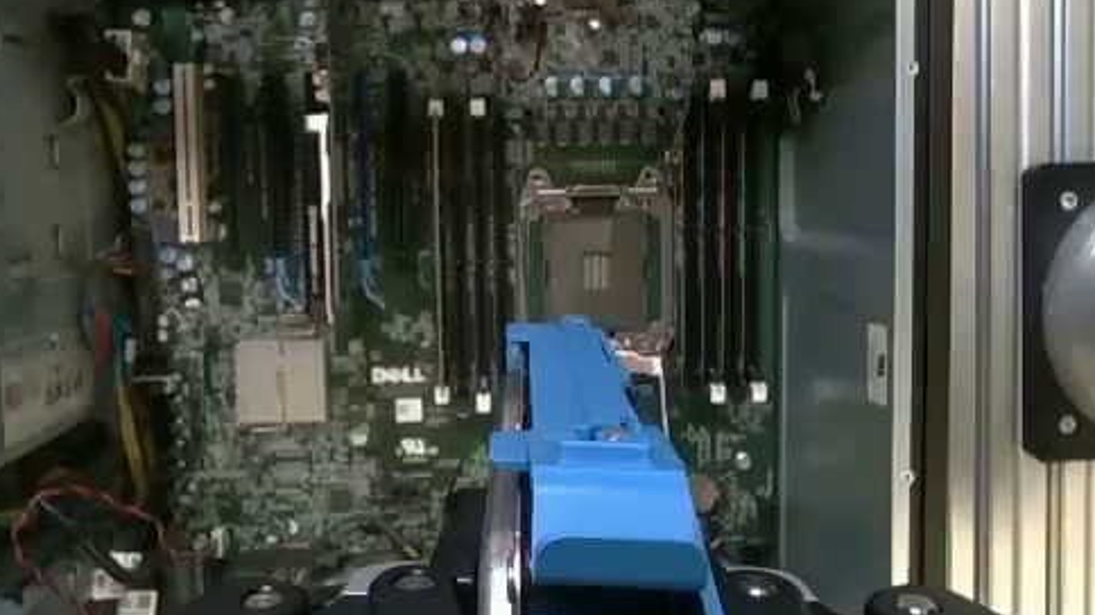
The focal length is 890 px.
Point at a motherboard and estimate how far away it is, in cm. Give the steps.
Position in the image: (374, 179)
Edge pixels: (153, 301), (772, 242)
Apparent size = sqrt((772 - 153)**2 + (301 - 242)**2) = 622 px
Actual size ~ 31.3 cm
Depth = focal length * actual size / apparent size = 890 * 31.3 / 622 = 44.8 cm
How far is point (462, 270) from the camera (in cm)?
44.6
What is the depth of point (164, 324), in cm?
44.4
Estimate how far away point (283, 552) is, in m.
0.458
